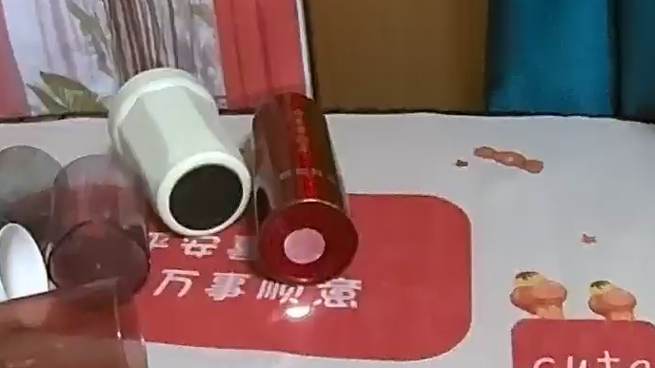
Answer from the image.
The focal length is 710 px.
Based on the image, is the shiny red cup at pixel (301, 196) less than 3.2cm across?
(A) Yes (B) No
B
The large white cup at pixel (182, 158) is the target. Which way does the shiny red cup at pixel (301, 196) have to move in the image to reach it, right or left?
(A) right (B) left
B
